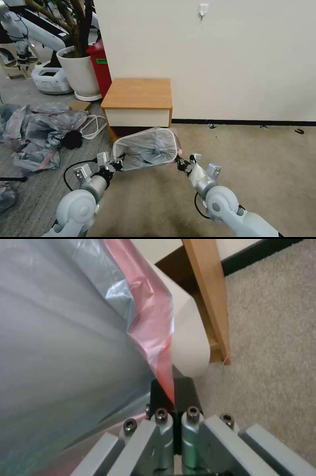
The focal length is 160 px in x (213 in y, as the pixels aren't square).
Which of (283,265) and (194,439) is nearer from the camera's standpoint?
(194,439)

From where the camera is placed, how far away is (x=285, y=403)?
1.111 feet

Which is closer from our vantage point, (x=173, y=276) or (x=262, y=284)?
(x=262, y=284)

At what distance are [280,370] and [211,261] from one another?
0.274 m

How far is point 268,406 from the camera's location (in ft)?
1.165

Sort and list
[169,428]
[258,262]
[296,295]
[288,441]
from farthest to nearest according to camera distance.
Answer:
[258,262] → [296,295] → [288,441] → [169,428]

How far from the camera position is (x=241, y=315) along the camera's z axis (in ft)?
1.681

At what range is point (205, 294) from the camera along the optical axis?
0.348 meters

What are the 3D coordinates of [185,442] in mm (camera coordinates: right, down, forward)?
(15, 37, 91)

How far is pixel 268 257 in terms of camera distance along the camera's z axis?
0.570 meters

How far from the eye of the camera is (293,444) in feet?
0.995

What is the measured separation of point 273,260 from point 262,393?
394 millimetres

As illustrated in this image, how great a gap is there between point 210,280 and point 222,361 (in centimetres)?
18.3

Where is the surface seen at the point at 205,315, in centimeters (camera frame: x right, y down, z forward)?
(14.6, -10.2, 50.2)

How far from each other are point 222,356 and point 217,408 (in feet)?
0.387

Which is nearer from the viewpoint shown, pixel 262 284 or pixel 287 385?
pixel 287 385

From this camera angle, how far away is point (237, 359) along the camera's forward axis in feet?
1.481

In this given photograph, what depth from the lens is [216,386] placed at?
17.57 inches

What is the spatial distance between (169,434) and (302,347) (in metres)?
0.439

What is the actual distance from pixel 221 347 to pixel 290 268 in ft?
1.023

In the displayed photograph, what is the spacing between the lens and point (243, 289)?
1.833 feet

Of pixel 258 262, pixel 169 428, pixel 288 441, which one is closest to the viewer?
pixel 169 428

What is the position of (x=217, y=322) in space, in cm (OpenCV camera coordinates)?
(14.2, -6.5, 38.8)
